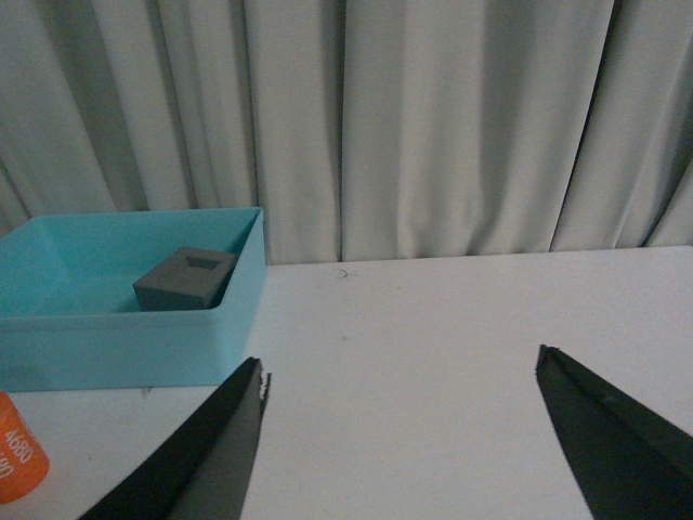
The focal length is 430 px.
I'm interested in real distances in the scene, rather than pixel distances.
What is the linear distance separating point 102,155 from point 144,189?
0.218ft

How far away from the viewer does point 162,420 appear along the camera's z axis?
0.409 metres

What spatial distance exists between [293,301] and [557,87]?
0.402 metres

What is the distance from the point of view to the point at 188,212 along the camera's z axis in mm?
545

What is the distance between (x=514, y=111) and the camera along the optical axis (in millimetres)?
505

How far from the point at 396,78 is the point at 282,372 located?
33.9 centimetres

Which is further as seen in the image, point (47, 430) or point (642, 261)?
point (642, 261)

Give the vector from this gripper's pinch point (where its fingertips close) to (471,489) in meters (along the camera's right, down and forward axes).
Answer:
(0.092, 0.157, 0.242)

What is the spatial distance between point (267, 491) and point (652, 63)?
0.583 metres

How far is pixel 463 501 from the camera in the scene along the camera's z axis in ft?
1.098

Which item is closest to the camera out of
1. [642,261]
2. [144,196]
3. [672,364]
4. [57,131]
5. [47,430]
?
[47,430]

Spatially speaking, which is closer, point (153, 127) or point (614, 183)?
point (153, 127)

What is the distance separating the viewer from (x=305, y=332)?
510 mm

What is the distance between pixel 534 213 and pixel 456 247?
113mm

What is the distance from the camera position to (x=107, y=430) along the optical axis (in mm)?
402

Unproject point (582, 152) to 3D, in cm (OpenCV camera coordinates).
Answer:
(29.6, -14.3, 53.9)

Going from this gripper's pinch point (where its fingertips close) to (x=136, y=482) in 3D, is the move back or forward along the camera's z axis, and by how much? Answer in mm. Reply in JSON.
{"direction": "back", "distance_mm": 36}

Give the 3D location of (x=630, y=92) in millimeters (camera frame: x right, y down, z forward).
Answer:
(325, -198, 489)

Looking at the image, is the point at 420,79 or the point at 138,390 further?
the point at 420,79

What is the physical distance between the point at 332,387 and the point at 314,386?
19 millimetres

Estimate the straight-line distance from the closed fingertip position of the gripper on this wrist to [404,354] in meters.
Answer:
0.386

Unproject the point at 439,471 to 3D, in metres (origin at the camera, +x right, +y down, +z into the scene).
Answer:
(0.077, 0.172, 0.356)

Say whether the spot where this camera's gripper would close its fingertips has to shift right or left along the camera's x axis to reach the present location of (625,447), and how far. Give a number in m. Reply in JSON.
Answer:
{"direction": "right", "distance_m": 0.039}

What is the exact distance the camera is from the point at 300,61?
462 millimetres

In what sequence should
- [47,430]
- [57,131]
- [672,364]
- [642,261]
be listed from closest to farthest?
[47,430], [672,364], [57,131], [642,261]

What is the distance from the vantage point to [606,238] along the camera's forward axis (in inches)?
24.63

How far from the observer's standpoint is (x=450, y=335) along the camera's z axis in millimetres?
499
